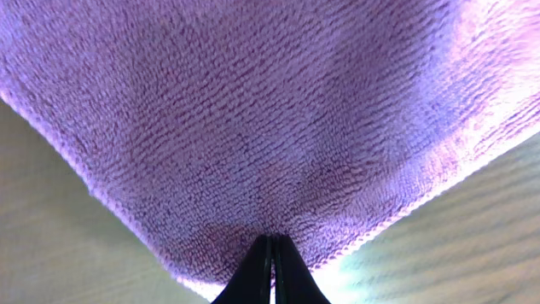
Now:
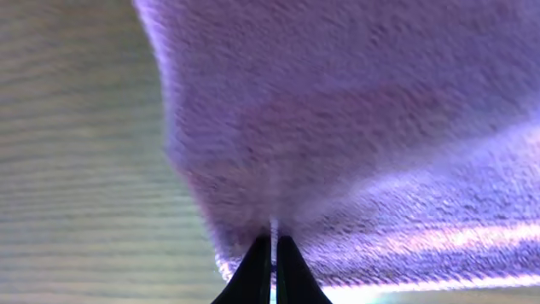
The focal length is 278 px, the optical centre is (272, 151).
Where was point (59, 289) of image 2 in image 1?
out of view
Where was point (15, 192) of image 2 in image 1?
out of view
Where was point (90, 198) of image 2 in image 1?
out of view
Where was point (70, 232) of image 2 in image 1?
out of view
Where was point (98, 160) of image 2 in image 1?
out of view
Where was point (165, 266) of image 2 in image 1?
out of view
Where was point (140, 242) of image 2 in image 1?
out of view
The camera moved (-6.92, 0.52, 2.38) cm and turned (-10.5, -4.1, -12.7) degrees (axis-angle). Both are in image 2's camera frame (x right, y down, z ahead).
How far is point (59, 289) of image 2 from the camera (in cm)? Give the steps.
Match in image 1: out of view, so can't triangulate
Estimated depth ~ 11.8 cm
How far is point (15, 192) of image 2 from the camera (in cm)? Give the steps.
Match in image 1: out of view, so can't triangulate
Estimated depth ~ 9.5 cm
